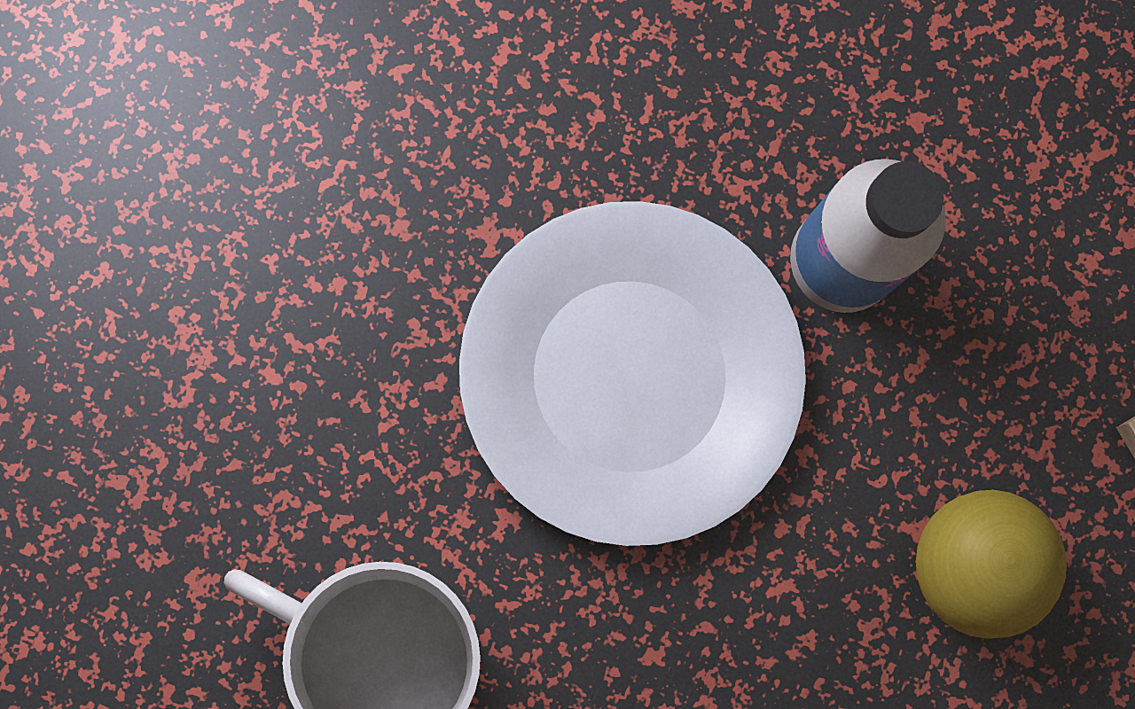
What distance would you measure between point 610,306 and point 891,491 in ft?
0.516

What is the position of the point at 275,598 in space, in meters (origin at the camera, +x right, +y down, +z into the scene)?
(-0.121, 0.101, 0.901)

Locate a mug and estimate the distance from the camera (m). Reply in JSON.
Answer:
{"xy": [372, 640], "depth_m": 0.981}

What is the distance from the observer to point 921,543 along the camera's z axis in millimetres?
972

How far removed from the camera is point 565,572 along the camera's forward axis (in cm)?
99.6

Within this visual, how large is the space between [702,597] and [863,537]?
3.17 inches

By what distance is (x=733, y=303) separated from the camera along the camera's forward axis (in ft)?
3.312

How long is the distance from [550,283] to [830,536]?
6.91 inches

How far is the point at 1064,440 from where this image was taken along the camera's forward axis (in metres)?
1.022

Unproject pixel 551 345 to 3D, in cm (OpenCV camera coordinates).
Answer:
(-0.7, -0.4, 100.7)

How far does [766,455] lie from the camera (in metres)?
0.993

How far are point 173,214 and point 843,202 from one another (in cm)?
31.2

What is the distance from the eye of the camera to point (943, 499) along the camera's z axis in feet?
3.326

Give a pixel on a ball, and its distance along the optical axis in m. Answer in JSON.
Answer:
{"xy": [990, 564], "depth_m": 0.944}

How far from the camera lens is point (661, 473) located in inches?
39.39

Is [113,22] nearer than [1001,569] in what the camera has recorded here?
No

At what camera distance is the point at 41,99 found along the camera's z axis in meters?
1.012

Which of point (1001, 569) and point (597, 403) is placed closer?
point (1001, 569)
